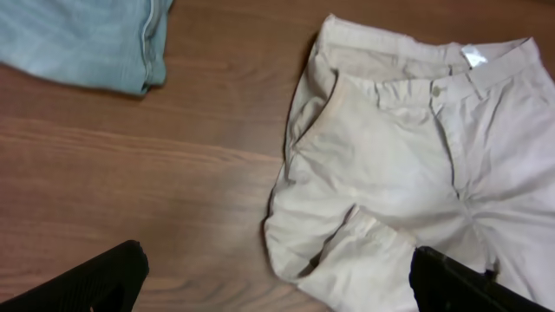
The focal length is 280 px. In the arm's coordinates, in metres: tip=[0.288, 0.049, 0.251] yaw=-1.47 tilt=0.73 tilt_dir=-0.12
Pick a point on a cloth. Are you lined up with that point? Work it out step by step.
Cloth: at (419, 168)
Going straight down, the gripper lands at: (236, 235)
Offset right in the picture ≈ 0.233 m
Offset up in the picture ≈ 0.086 m
Picture right, in the arm's axes = (cos(yaw), sin(yaw)) = (cos(-1.47), sin(-1.47)) = (0.101, -0.995)
Picture up, in the arm's axes = (-sin(yaw), cos(yaw)) = (0.995, 0.101)
Move = offset right * picture right + offset up * picture up = 0.233 * (0.101, -0.995) + 0.086 * (0.995, 0.101) = (0.109, -0.223) m
New position = tip + move = (0.288, 0.049) + (0.109, -0.223) = (0.397, -0.174) m
Length of the move = sqrt(0.109^2 + (-0.223)^2) = 0.248 m
Lined up (within 0.02 m)? 0.248 >= 0.02, so no
